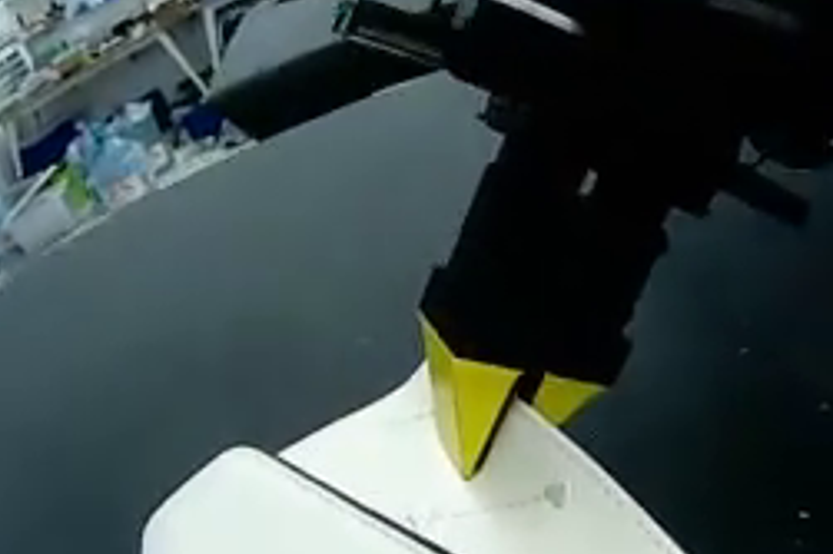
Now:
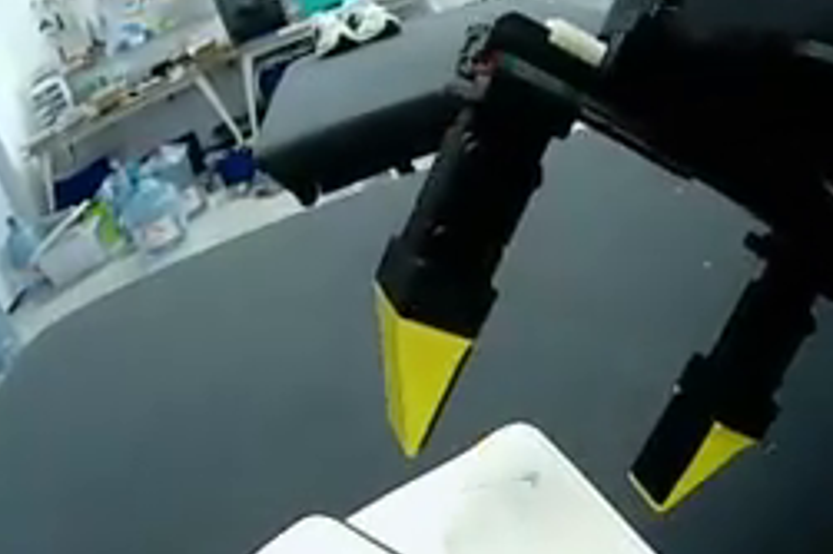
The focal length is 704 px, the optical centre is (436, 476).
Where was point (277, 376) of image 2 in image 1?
[222, 316]
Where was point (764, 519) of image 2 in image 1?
[737, 437]
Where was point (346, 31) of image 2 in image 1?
out of view
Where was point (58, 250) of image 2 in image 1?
[27, 217]
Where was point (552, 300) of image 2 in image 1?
hidden
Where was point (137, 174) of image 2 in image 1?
[102, 134]
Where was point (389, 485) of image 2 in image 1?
[328, 419]
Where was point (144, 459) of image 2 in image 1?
[90, 412]
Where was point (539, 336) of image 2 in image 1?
hidden
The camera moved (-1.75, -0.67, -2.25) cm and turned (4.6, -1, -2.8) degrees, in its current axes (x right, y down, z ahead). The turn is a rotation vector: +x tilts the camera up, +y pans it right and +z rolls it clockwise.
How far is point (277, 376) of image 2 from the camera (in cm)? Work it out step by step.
Same point in image 1: (222, 316)
Lens distortion: too large to triangulate
Estimated depth ≈ 44.7 cm
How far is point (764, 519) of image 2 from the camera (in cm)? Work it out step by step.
Same point in image 1: (737, 437)
Lens distortion: too large to triangulate
Estimated depth ≈ 25.8 cm
